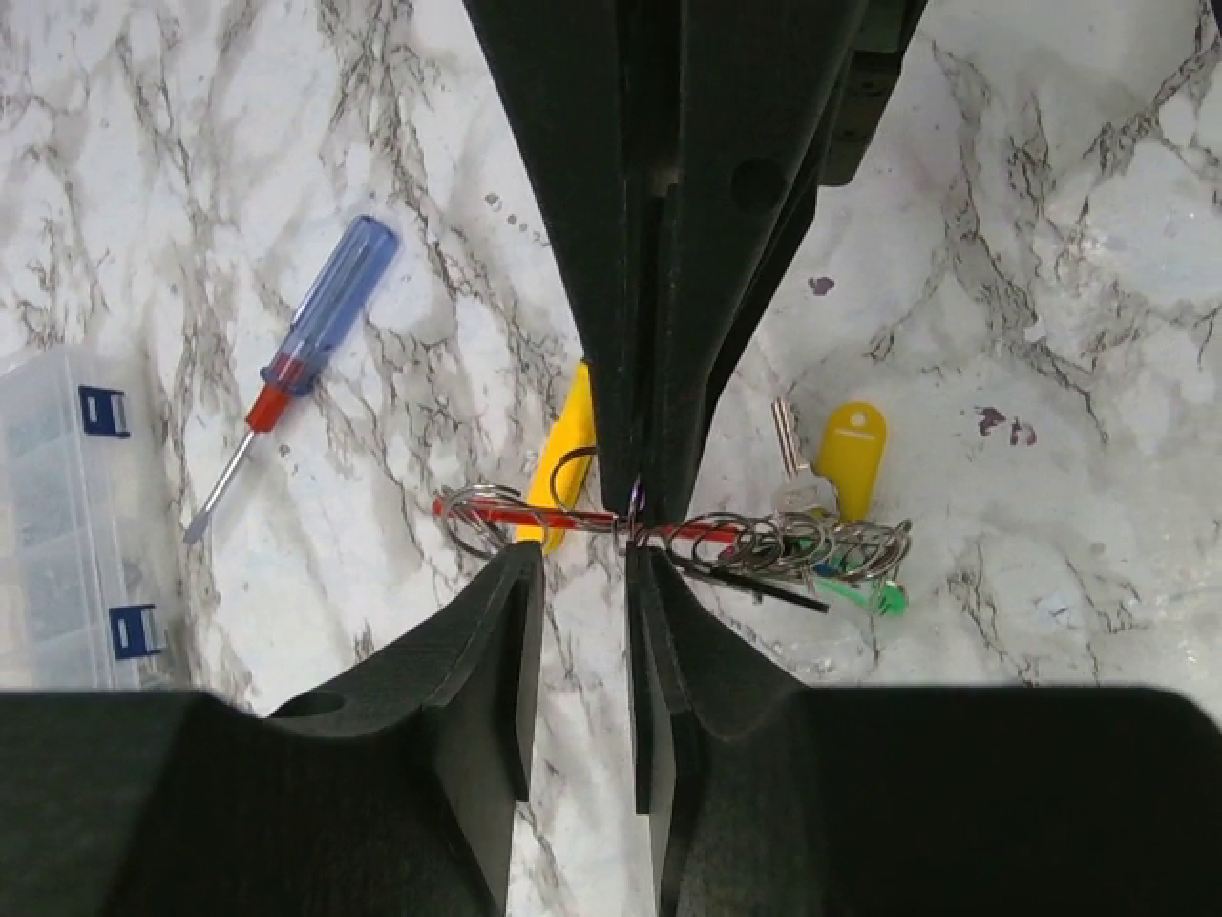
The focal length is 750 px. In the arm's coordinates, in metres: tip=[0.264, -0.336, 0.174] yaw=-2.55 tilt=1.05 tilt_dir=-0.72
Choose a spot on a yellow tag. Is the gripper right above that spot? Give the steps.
Yellow tag: at (854, 434)
Spot straight below the gripper: (764, 560)
Error right in the picture: about 0.036 m
Error up in the picture: about 0.046 m
Picture right, in the arm's axes = (cos(yaw), sin(yaw)) = (cos(-2.55), sin(-2.55)) = (-0.830, -0.558)
Picture up, in the arm's axes = (-sin(yaw), cos(yaw)) = (0.558, -0.830)
Move = error right * picture right + error up * picture up = 0.036 * (-0.830, -0.558) + 0.046 * (0.558, -0.830) = (-0.004, -0.058) m
Goal = tip + move = (0.264, -0.336) + (-0.004, -0.058) = (0.260, -0.394) m
Length of the move = sqrt((-0.004)^2 + (-0.058)^2) = 0.058 m
Lined up (within 0.02 m)? 0.058 >= 0.02, so no
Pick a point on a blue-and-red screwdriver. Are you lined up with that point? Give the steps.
Blue-and-red screwdriver: at (354, 268)
Spot straight below the gripper: (764, 560)
Error right in the picture: about -0.192 m
Error up in the picture: about 0.141 m
Picture right, in the arm's axes = (cos(yaw), sin(yaw)) = (cos(-2.55), sin(-2.55)) = (-0.830, -0.558)
Picture up, in the arm's axes = (-sin(yaw), cos(yaw)) = (0.558, -0.830)
Move = error right * picture right + error up * picture up = -0.192 * (-0.830, -0.558) + 0.141 * (0.558, -0.830) = (0.238, -0.010) m
Goal = tip + move = (0.264, -0.336) + (0.238, -0.010) = (0.502, -0.346) m
Length of the move = sqrt(0.238^2 + (-0.010)^2) = 0.238 m
Lined up (within 0.02 m)? 0.238 >= 0.02, so no
